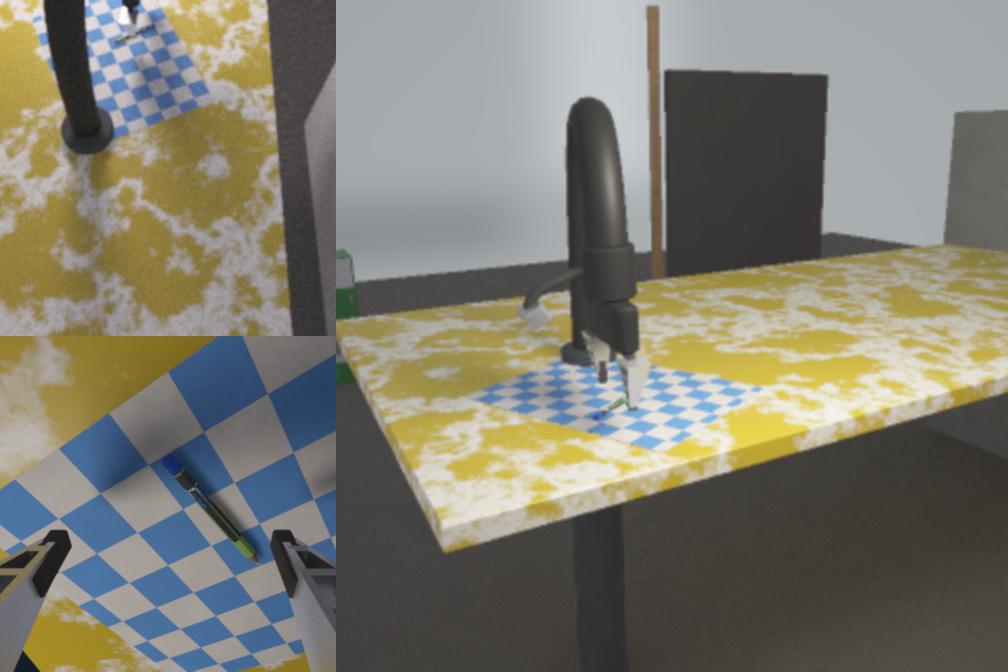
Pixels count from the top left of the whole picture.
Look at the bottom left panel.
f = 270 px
Find the depth of the surface at (328, 502).
=> ~14.9 cm
Find the depth of the surface at (152, 440).
=> ~13.6 cm
Find the depth of the pencil seen at (208, 505).
=> ~14.7 cm
Find the depth of the surface at (185, 612).
=> ~21.2 cm
Find the depth of the surface at (187, 346).
=> ~11.3 cm
Find the depth of the surface at (171, 570).
=> ~18.7 cm
What's the 3D distance the surface at (328, 502) to the pencil seen at (208, 505)?
=> ~6.9 cm
